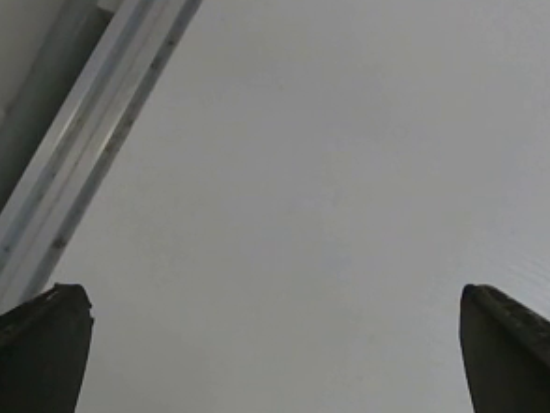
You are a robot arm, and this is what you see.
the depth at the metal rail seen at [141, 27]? 449 mm
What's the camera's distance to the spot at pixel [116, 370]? 397 mm
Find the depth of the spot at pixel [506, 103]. 416 mm
